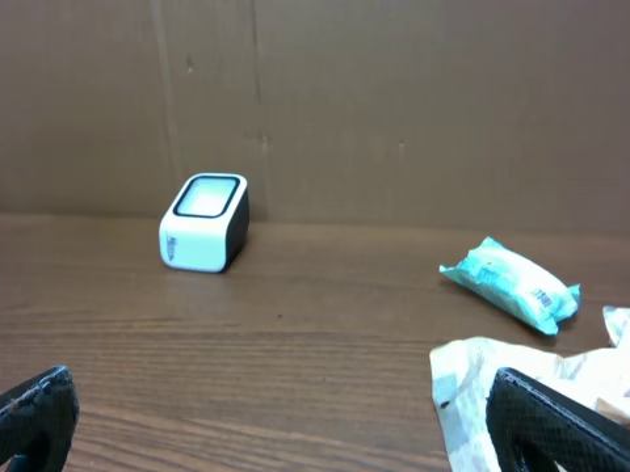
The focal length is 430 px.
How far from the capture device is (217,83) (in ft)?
1.94

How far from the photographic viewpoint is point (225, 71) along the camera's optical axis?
1.912 feet

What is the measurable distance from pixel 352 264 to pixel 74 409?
44.9 cm

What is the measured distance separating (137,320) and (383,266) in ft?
0.94

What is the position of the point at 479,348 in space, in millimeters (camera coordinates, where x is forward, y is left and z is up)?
(354, -132, -90)

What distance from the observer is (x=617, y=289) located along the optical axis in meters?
0.47

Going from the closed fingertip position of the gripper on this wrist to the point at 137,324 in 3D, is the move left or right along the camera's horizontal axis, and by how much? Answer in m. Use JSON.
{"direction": "left", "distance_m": 0.174}

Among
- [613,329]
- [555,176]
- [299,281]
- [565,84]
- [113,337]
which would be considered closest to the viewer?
[613,329]

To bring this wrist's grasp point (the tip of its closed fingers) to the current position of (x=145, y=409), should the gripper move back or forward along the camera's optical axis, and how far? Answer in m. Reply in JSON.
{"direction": "forward", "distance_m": 0.229}

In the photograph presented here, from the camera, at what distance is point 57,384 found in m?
0.08

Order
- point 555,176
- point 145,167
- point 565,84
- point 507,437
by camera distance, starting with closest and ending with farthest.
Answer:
1. point 507,437
2. point 565,84
3. point 555,176
4. point 145,167

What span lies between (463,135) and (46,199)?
688mm

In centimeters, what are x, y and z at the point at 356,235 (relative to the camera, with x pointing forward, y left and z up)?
(60.4, -5.6, 0.1)

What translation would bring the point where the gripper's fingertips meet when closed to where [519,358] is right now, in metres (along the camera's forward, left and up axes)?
(0.237, -0.160, -0.058)

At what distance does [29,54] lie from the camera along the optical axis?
61.5 cm

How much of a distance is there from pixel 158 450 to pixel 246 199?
0.33 meters

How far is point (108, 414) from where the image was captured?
0.32 metres

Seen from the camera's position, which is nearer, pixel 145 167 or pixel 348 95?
pixel 348 95

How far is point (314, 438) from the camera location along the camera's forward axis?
0.30 metres

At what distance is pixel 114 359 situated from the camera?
0.38 m

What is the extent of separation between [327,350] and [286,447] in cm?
10.5

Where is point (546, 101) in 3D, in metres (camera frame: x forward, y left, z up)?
(0.543, -0.283, 0.165)

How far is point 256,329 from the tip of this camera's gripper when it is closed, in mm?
328

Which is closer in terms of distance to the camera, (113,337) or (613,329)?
(613,329)

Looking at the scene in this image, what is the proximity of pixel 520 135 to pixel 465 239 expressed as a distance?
148 mm

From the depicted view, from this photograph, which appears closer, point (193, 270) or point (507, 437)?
point (507, 437)

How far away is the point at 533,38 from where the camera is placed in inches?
20.40
